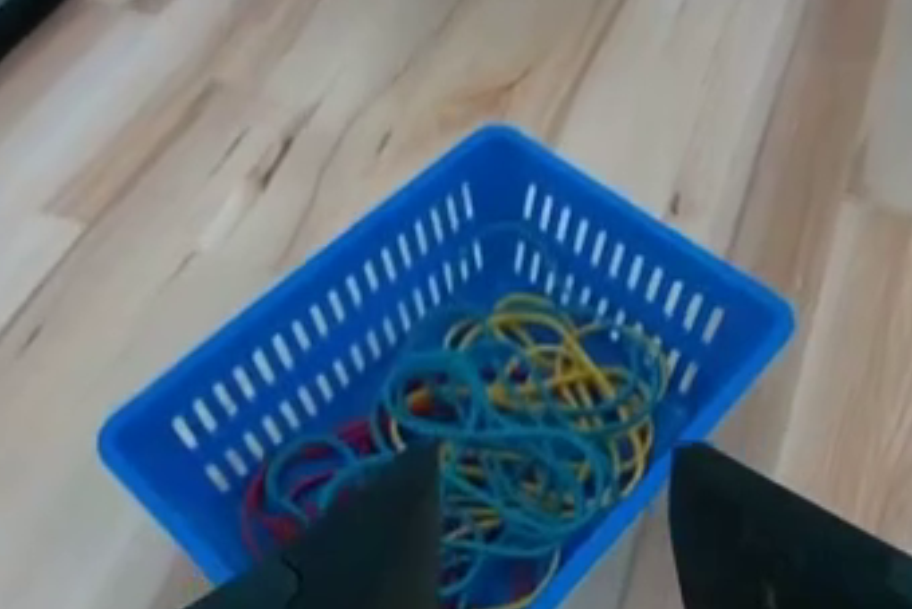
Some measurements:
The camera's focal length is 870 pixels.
how far do I still have to push forward to be even with the blue bin at (234, 401)
(Unit: centimeters) No need to be exact. Say it as you would aloud.
thirteen centimetres

What lateral correction lines the TCP up with the blue bin at (234, 401)? (Unit: centimeters) No need to be exact. Say it as you would aloud.
eight centimetres to the left

